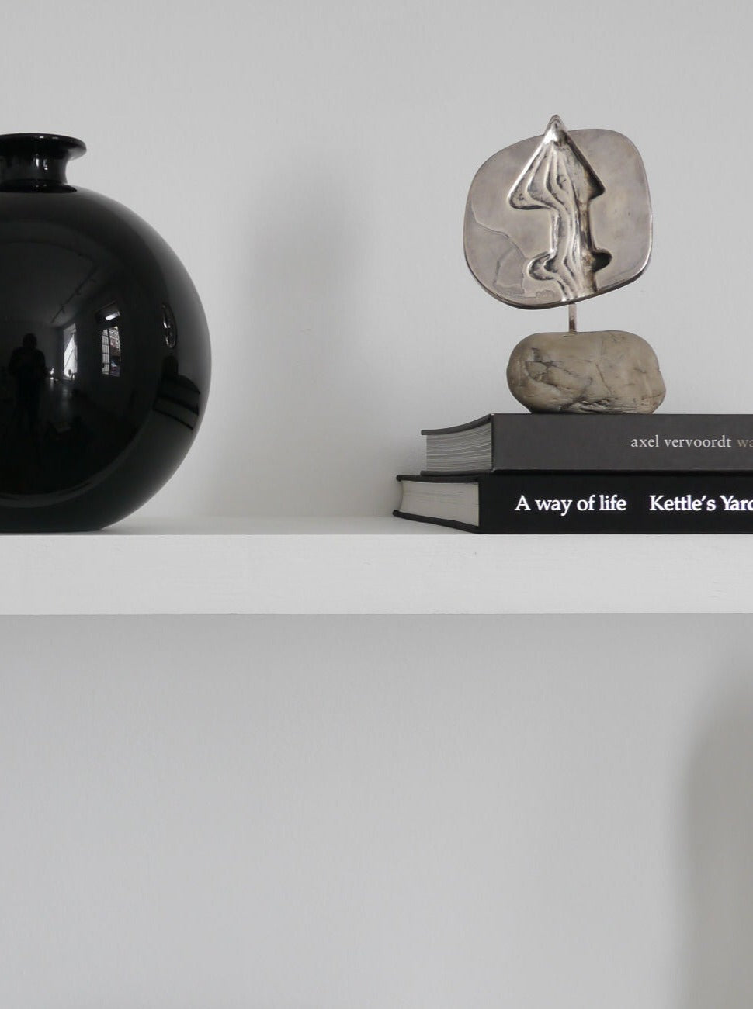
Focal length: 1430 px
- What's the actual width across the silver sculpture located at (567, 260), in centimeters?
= 9.5
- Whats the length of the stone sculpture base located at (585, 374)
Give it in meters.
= 0.078
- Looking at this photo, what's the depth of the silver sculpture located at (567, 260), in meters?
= 0.772
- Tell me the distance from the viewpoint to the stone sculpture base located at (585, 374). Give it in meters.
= 0.721
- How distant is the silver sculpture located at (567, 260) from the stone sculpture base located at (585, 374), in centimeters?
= 8.3
